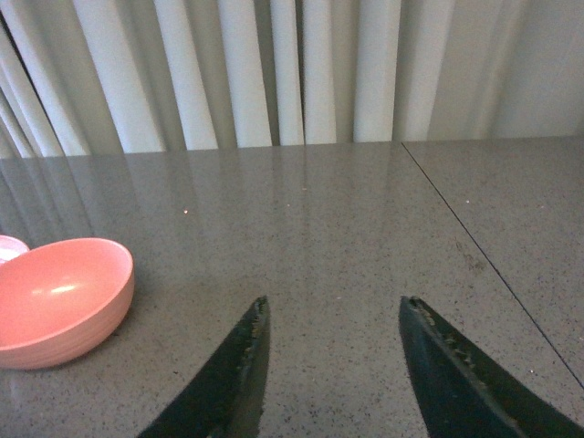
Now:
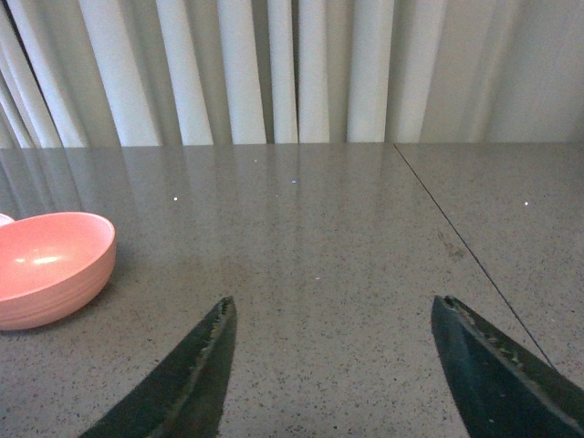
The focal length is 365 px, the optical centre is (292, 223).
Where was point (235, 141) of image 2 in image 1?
[241, 145]
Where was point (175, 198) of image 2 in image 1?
[185, 211]
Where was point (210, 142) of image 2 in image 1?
[215, 146]
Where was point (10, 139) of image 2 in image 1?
[10, 149]
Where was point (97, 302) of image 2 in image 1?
[118, 331]
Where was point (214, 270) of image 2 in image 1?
[234, 292]
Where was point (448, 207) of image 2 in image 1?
[463, 213]
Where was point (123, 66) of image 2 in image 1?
[123, 72]
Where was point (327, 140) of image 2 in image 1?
[334, 140]
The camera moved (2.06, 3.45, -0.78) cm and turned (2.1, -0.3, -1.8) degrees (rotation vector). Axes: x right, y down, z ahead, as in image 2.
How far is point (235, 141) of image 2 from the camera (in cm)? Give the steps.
Match in image 1: (241, 145)
Lens distortion: small
With the camera's turn undone = (241, 145) rotated by (-2.1, 0.3, 1.8) degrees = (246, 157)
Parallax in y = 157 - 141 = 16 px
Pixels from centre = 157 - 223 = -66 px
Depth = (focal length · move down - pixels from centre · move ahead) / parallax = (365 · 3.45 - (-66) · (-0.78)) / 16 = (1259.25 - 51.48) / 16 = 1207.77 / 16 = 75.5 cm
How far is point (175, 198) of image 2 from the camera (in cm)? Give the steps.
Match in image 1: (185, 211)
Lens distortion: small
With the camera's turn undone = (185, 211) rotated by (-2.1, 0.3, 1.8) degrees = (187, 221)
Parallax in y = 221 - 198 = 23 px
Pixels from centre = 221 - 223 = -2 px
Depth = (focal length · move down - pixels from centre · move ahead) / parallax = (365 · 3.45 - (-2) · (-0.78)) / 23 = (1259.25 - 1.56) / 23 = 1257.69 / 23 = 54.7 cm
